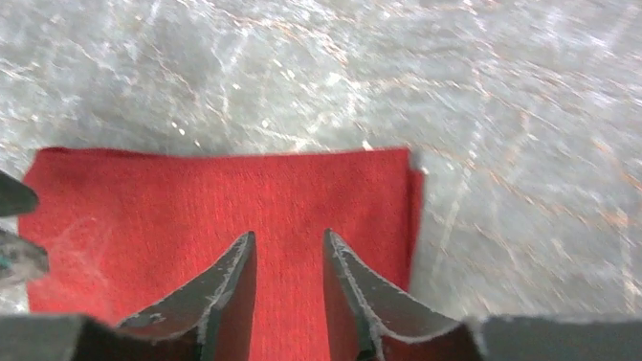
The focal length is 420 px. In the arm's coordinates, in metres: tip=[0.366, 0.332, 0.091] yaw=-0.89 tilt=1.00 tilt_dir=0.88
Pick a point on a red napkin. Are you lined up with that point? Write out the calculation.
Red napkin: pixel (142, 214)
Where the gripper would land if it went straight down: (335, 236)
Error right in the picture ≈ -0.112 m
Error up in the picture ≈ 0.012 m
Picture right, in the arm's axes = (cos(yaw), sin(yaw)) = (cos(-0.89), sin(-0.89)) = (0.629, -0.777)
Picture up, in the arm's axes = (-sin(yaw), cos(yaw)) = (0.777, 0.629)
Move = error right × picture right + error up × picture up = -0.112 × (0.629, -0.777) + 0.012 × (0.777, 0.629) = (-0.061, 0.095) m
Target = tip + move = (0.366, 0.332) + (-0.061, 0.095) = (0.305, 0.427) m
Distance to move = √((-0.061)² + 0.095²) = 0.113 m
Lined up (within 0.02 m)? 0.113 ≥ 0.02, so no
